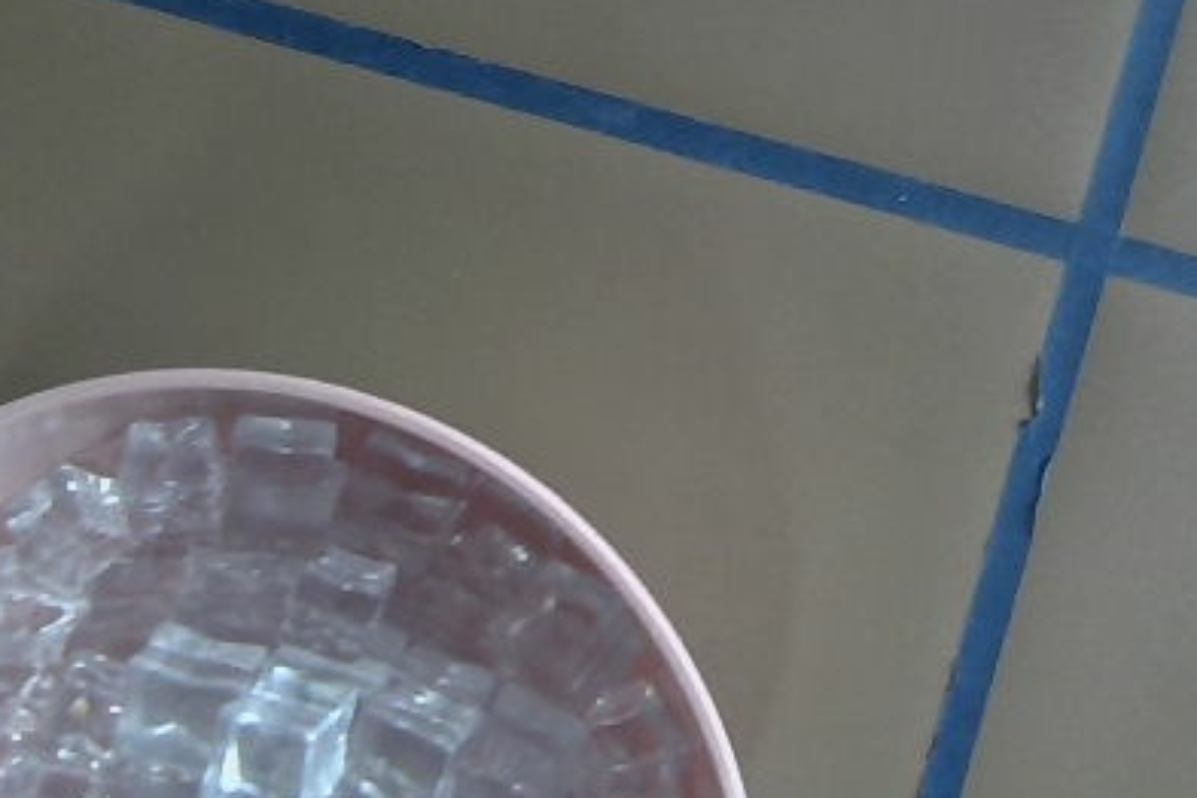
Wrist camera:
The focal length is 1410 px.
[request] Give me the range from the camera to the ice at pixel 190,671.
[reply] 0.305 m or so.
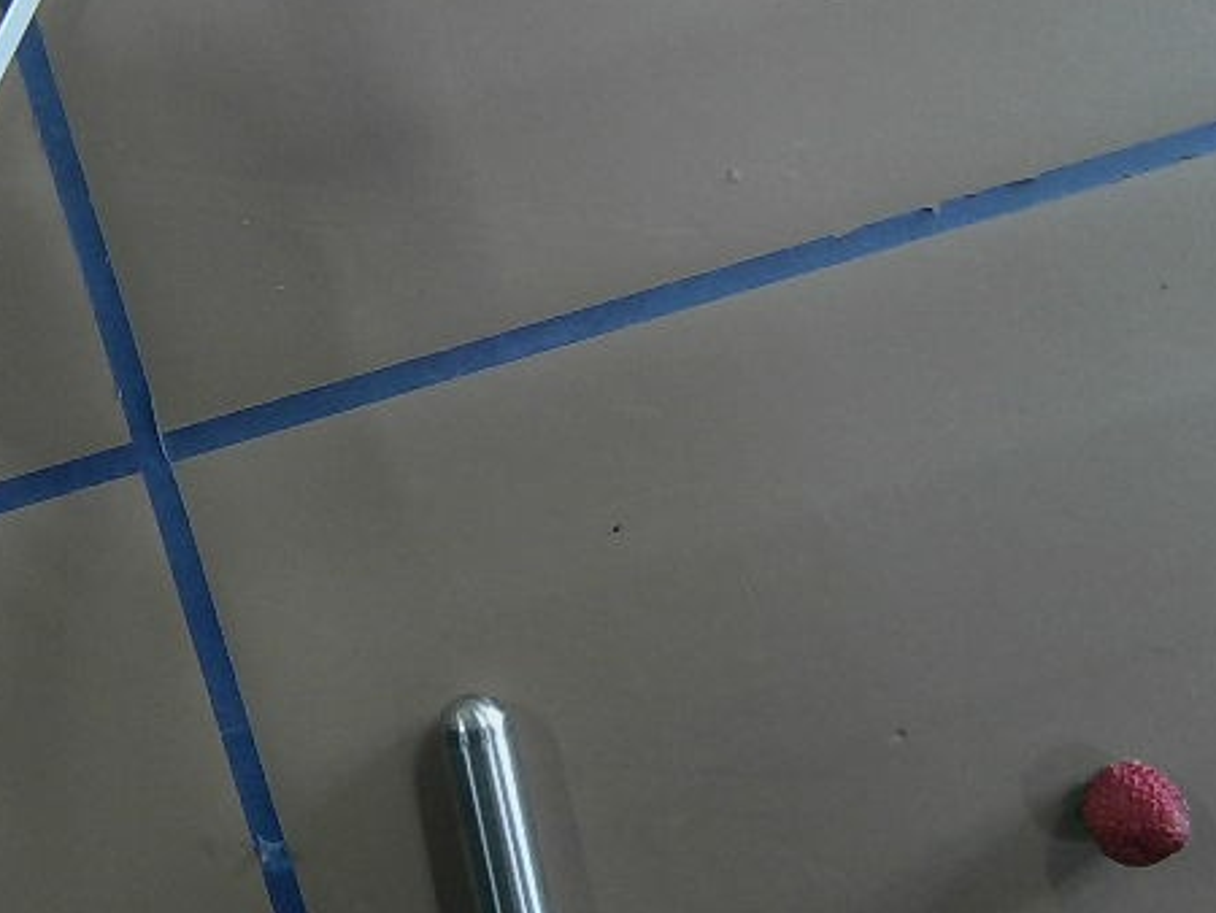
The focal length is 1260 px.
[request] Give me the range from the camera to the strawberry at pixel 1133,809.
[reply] 0.390 m or so.
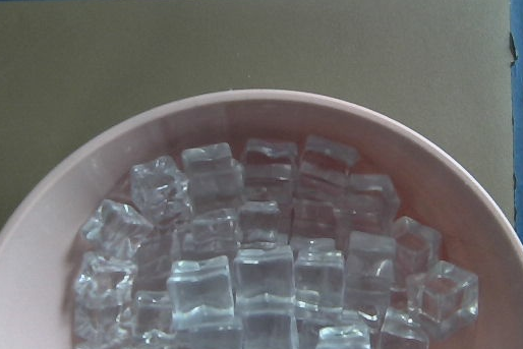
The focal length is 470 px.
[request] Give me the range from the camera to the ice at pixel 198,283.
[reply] 0.200 m or so.
